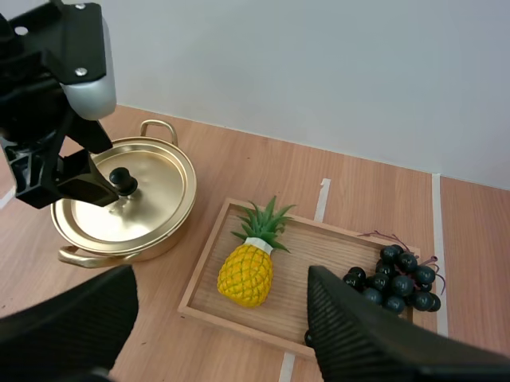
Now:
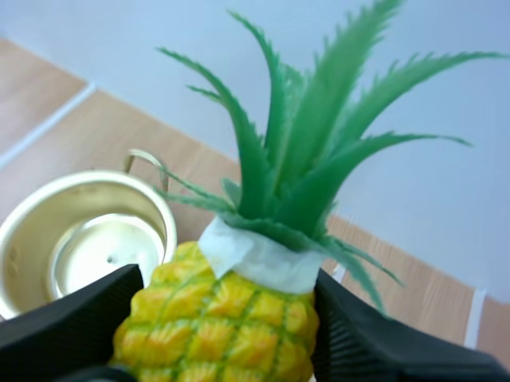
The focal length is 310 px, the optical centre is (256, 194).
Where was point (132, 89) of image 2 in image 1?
[127, 90]
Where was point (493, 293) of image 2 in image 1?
[446, 173]
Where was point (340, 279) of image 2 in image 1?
[328, 188]
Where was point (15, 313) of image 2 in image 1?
[89, 241]
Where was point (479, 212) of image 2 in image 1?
[409, 100]
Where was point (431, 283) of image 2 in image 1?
[398, 177]
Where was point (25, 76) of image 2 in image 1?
hidden
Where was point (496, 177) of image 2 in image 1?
[408, 64]
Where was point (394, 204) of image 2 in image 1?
[352, 118]
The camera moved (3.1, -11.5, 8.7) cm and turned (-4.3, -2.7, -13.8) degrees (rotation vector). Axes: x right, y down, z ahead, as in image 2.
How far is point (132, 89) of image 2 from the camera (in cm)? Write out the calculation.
Same point in image 1: (127, 90)
Lens distortion: small
Without the rotation = (127, 90) rotated by (4.3, 2.7, 13.8) degrees = (171, 39)
Parallax in y = 39 - 89 = -50 px
Pixels from centre = 39 - 194 = -155 px
Depth = (focal length * move down - pixels from centre * move ahead) / parallax = (310 * (-11.5) - (-155) * 8.7) / (-50) = (-3565 - (-1348.5)) / (-50) = -2216.5 / (-50) = 44.3 cm
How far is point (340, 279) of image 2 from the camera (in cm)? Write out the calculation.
Same point in image 1: (328, 188)
Lens distortion: small
Without the rotation = (328, 188) rotated by (4.3, 2.7, 13.8) degrees = (346, 184)
Parallax in y = 184 - 279 = -95 px
Pixels from centre = 184 - 194 = -10 px
Depth = (focal length * move down - pixels from centre * move ahead) / parallax = (310 * (-11.5) - (-10) * 8.7) / (-95) = (-3565 - (-87)) / (-95) = -3478 / (-95) = 36.6 cm
